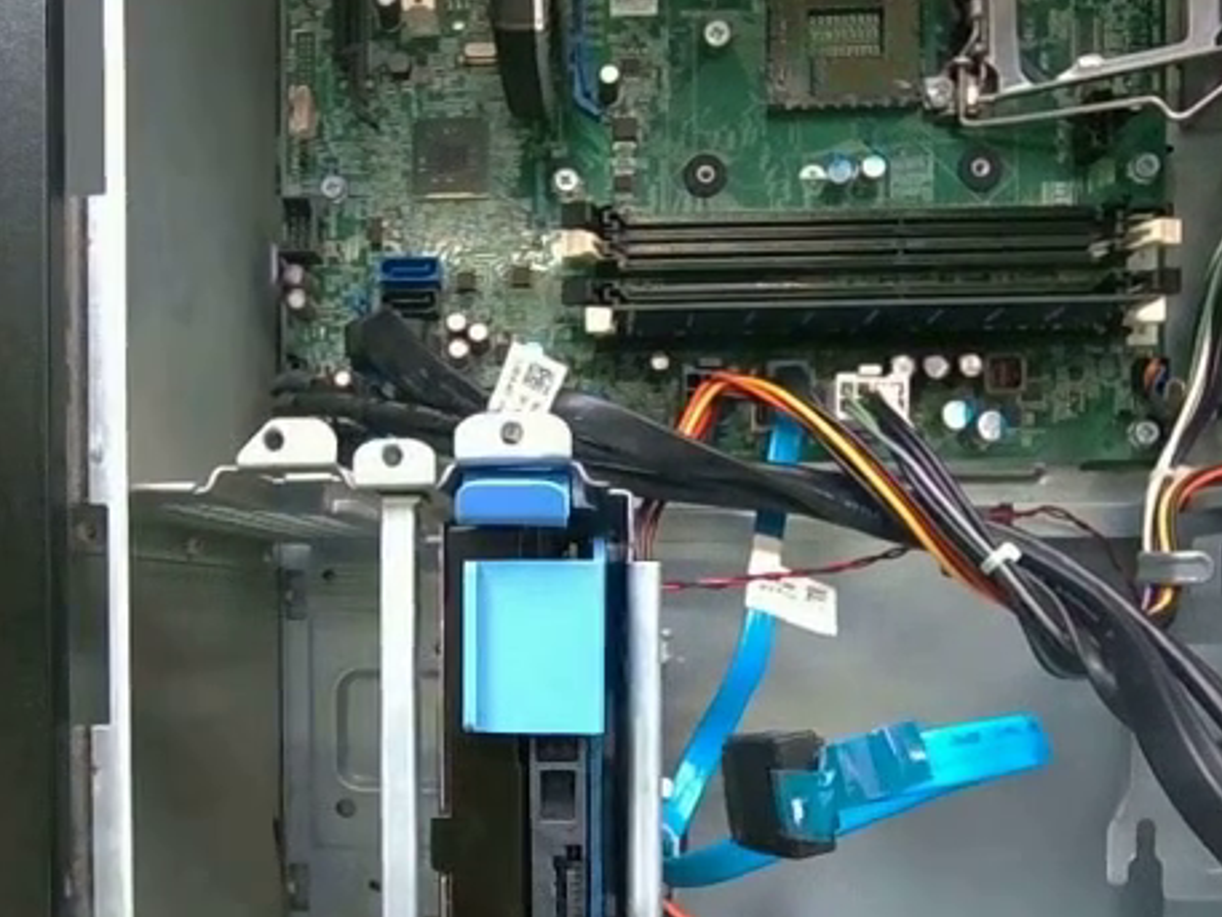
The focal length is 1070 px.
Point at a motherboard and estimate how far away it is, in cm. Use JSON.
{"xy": [664, 175], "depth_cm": 29.5}
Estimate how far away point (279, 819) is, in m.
0.311
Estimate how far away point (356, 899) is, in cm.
31.9
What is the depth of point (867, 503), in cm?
24.6
